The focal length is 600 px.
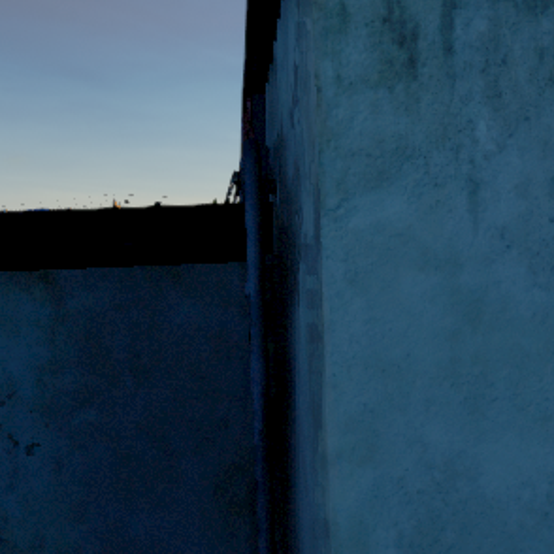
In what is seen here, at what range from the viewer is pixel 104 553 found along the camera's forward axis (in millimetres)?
2769

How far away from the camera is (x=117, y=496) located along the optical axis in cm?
276

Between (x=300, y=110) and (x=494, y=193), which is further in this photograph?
(x=300, y=110)

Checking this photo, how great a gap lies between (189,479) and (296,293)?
1.47 meters

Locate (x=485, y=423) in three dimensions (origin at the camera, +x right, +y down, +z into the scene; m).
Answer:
(0.40, 0.28, 1.20)

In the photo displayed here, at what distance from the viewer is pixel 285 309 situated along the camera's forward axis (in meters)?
2.14

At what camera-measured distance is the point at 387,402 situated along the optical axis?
1.18 m

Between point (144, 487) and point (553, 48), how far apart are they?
7.91ft

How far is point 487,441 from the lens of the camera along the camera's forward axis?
1.20 metres

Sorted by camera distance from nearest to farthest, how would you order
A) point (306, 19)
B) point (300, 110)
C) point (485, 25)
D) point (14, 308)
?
point (485, 25) < point (306, 19) < point (300, 110) < point (14, 308)

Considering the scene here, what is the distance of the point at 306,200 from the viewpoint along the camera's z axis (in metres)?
1.38

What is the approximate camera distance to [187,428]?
9.08 feet

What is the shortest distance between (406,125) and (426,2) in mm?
236

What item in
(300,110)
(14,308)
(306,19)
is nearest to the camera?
(306,19)

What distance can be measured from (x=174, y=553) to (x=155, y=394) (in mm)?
739

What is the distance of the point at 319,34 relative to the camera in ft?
3.75

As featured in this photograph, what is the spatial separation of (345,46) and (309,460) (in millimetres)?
985

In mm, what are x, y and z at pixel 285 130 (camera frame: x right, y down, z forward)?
(22, -448, 1838)

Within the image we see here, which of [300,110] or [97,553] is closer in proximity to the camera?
[300,110]

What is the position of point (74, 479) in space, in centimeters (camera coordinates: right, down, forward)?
(-93, 93, 274)

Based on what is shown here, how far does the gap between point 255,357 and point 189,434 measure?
0.95 m

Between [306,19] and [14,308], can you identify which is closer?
[306,19]

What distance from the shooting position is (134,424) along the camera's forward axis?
9.02ft
